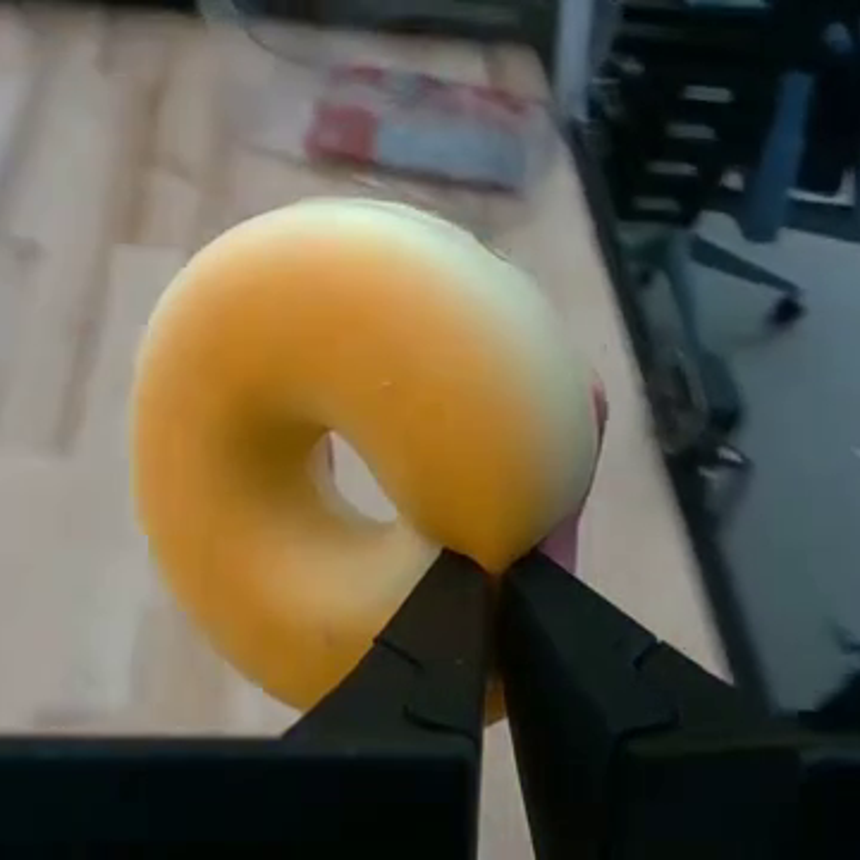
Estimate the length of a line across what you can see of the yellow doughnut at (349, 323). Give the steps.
Physical size ≈ 6.8 cm
Opposite edges: (154, 550), (530, 283)
Apparent size = √((530 - 154)² + (550 - 283)²) = 461 px
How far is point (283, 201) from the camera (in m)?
0.53
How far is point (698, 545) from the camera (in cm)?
41.2
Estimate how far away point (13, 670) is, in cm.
33.2
